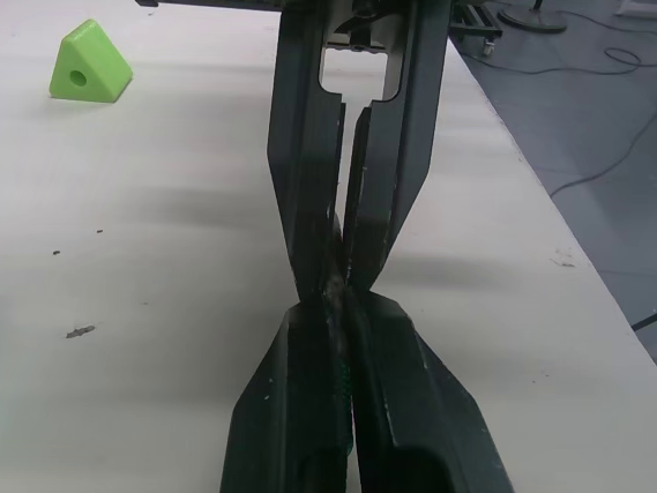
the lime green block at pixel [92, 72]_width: 3.6 cm
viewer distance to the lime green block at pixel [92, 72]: 20.9 cm
